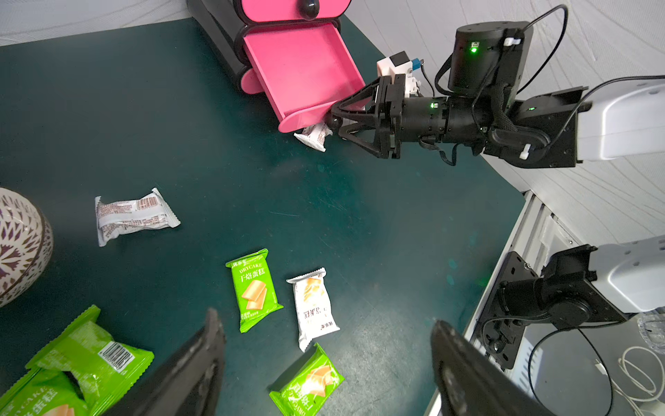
Measured from the fingertips, the silver cookie @ (135, 215) is 284 mm away.
